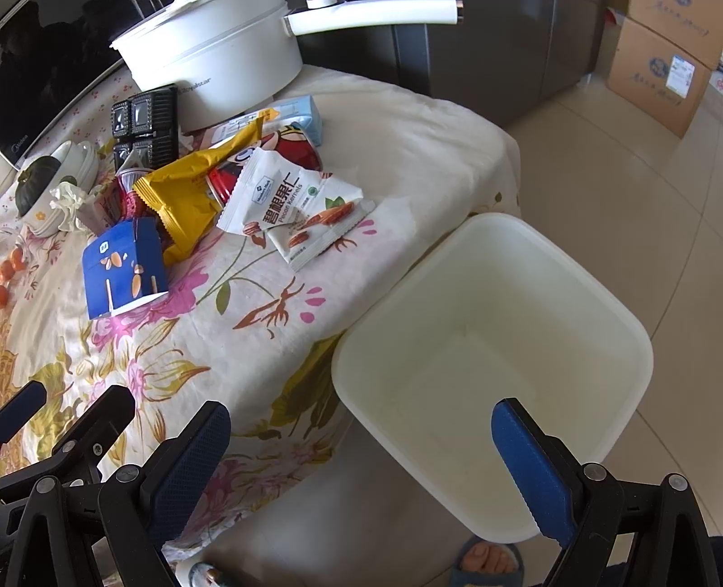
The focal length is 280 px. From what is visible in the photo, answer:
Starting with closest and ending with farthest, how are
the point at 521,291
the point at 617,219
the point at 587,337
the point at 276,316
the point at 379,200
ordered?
the point at 276,316
the point at 379,200
the point at 587,337
the point at 521,291
the point at 617,219

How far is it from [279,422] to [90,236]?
31.9cm

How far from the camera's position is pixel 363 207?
227 mm

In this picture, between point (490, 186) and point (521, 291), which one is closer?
point (490, 186)

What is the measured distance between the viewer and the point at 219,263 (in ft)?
0.763

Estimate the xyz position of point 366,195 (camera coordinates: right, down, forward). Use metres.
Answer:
(0.005, -0.084, 0.235)

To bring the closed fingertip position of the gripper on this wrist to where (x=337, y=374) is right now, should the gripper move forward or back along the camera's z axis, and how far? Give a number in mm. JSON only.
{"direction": "forward", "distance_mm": 102}

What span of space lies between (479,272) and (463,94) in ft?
1.145

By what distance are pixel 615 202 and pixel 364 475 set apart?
78.3 cm

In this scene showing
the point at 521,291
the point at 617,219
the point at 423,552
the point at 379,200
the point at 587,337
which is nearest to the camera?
the point at 379,200

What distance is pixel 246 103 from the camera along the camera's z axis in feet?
1.011

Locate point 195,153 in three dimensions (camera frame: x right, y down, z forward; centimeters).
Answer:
(-13.2, -12.0, 21.0)

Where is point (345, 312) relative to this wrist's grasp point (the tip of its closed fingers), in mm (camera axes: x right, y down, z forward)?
(-11, -32, 74)

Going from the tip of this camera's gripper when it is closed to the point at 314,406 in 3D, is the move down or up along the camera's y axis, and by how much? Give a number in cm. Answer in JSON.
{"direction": "down", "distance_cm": 4.8}

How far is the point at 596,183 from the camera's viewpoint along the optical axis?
570mm

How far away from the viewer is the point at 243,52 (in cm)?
25.1

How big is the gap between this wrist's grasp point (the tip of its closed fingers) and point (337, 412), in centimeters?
18.1

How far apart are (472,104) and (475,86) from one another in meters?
0.038

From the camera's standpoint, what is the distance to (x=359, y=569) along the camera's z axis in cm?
37.3

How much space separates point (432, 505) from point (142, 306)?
0.461 meters

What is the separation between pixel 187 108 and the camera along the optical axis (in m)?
0.283

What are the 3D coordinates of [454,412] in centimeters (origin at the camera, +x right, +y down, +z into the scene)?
(12.3, 14.0, 38.5)

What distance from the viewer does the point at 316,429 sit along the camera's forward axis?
0.923ft

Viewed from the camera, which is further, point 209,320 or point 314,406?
point 314,406

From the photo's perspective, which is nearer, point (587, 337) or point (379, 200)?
point (379, 200)

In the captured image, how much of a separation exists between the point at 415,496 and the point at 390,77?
0.678 meters

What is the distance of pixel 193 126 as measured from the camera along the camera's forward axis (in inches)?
12.24
